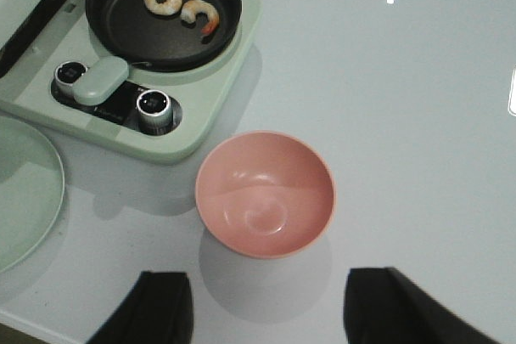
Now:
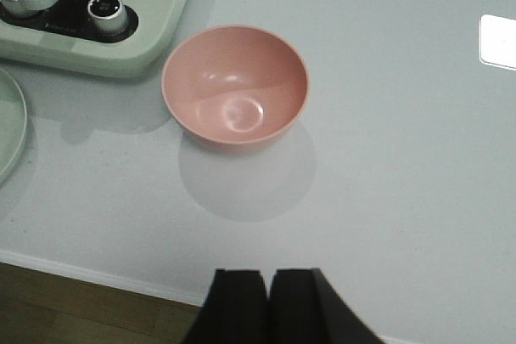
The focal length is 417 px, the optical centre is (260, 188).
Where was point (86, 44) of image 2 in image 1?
[130, 134]
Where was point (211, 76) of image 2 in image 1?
[241, 175]
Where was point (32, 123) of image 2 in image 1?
[67, 192]
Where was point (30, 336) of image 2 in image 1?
[27, 341]
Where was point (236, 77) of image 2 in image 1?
[264, 177]
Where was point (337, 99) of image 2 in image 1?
[358, 206]
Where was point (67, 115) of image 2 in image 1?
[101, 188]
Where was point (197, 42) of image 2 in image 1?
[233, 144]
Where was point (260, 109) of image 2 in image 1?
[284, 211]
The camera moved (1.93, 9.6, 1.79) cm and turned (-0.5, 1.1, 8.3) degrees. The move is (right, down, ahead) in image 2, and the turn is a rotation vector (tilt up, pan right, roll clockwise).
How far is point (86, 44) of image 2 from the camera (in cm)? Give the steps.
Same point in image 1: (130, 134)
Lens distortion: small
Without the rotation = (130, 134) rotated by (0.5, -1.1, -8.3) degrees = (114, 150)
Shift in y = 150 - 44 = 106 px
Pixels from centre = 150 - 188 = -38 px
Depth = (focal length * move down - pixels from centre * move ahead) / shift = (417 * 9.6 - (-38) * 1.79) / 106 = (4003.2 - (-68.02)) / 106 = 4071.22 / 106 = 38.4 cm
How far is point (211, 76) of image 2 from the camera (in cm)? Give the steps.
Same point in image 1: (241, 175)
Lens distortion: small
Without the rotation = (241, 175) rotated by (0.5, -1.1, -8.3) degrees = (231, 175)
Shift in y = 175 - 76 = 99 px
Pixels from centre = 175 - 188 = -13 px
Depth = (focal length * move down - pixels from centre * move ahead) / shift = (417 * 9.6 - (-13) * 1.79) / 99 = (4003.2 - (-23.27)) / 99 = 4026.47 / 99 = 40.7 cm
